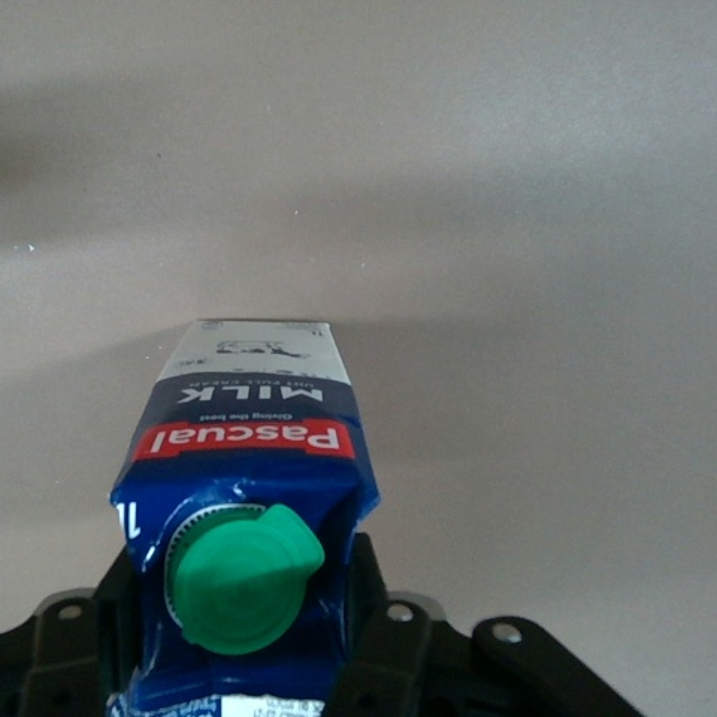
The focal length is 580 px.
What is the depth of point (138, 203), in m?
0.29
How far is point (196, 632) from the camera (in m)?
0.12
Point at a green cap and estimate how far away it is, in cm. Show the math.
Location: (239, 575)
Edges: (172, 592), (314, 571)
Span in the image = √((314 − 172)² + (592 − 571)²) = 144 px
Actual span ≈ 3.0 cm
Depth = focal length × actual span ÷ span in the image = 580 × 3.0 ÷ 144 = 12.1 cm
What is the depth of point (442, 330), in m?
0.32
